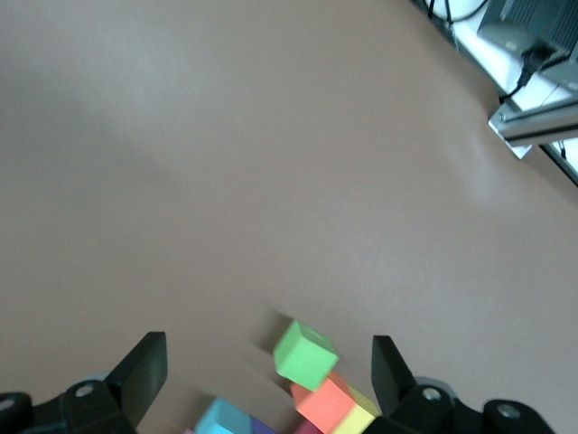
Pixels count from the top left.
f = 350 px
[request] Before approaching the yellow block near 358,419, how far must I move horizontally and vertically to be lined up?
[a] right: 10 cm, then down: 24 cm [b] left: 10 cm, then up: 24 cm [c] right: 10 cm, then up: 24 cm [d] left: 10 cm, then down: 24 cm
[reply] [a]
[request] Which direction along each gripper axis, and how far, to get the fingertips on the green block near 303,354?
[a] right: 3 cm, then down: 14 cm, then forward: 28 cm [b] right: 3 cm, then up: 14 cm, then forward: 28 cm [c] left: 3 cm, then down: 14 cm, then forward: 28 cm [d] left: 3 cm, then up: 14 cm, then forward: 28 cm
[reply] [a]
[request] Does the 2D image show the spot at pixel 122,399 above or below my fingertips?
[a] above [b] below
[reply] [b]
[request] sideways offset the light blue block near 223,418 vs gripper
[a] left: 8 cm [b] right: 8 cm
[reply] [a]
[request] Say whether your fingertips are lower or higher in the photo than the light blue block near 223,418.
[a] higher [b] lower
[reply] [a]
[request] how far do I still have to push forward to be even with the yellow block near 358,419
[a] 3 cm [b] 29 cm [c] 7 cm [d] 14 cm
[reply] [b]
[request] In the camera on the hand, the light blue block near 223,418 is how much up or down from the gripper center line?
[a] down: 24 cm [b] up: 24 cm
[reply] [a]
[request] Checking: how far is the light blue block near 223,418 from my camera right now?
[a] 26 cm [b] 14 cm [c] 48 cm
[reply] [c]
